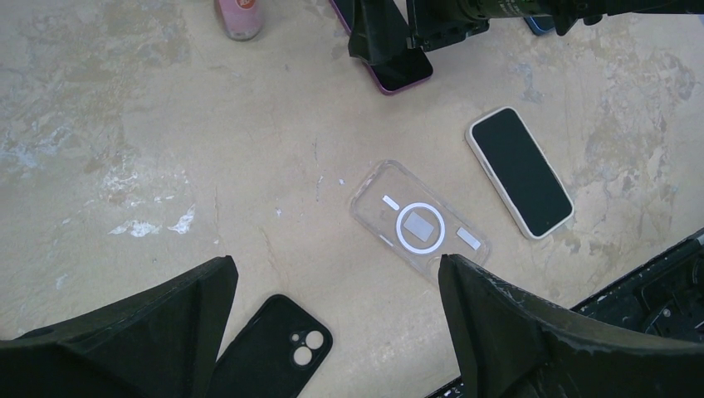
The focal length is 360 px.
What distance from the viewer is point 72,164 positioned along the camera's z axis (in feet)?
1.045

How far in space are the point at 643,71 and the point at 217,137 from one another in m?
0.571

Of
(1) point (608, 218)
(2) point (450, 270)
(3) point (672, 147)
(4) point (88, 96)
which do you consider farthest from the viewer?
(3) point (672, 147)

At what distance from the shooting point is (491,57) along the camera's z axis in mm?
441

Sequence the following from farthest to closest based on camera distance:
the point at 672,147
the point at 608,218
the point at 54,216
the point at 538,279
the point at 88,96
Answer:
the point at 672,147 > the point at 608,218 > the point at 538,279 > the point at 88,96 > the point at 54,216

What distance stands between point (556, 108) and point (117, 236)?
507 millimetres

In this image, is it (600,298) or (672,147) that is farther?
(672,147)

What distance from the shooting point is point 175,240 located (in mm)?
325

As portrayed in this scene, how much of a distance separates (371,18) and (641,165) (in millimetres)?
409

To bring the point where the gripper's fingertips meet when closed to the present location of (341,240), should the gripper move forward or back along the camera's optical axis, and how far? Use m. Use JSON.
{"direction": "forward", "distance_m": 0.210}

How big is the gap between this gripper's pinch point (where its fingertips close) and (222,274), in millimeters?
45

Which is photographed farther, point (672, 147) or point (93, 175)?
point (672, 147)

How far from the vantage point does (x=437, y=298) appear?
14.53 inches

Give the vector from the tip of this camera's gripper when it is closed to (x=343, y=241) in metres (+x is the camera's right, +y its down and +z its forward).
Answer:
(-0.006, 0.014, 0.211)

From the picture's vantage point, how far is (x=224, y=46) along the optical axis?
36.9 cm

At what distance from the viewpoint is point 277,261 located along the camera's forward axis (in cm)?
34.2

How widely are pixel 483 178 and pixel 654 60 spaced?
1.125 feet

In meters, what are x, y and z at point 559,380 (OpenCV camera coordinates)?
(0.037, 0.033, 0.066)

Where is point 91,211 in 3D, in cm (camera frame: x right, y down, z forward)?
(-23.7, 0.8, 31.5)

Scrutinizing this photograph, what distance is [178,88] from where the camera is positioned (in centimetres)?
35.1

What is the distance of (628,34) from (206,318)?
25.29 inches

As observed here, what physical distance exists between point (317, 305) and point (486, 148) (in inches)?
9.88

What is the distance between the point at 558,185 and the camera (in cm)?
41.3

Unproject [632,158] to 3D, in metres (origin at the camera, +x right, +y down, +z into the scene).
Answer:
(0.359, -0.057, 0.461)

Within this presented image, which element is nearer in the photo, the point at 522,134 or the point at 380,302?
the point at 380,302

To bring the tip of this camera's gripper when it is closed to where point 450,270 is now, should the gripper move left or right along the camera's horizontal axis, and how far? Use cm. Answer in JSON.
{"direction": "right", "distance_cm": 4.4}

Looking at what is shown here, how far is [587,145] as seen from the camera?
0.448 m
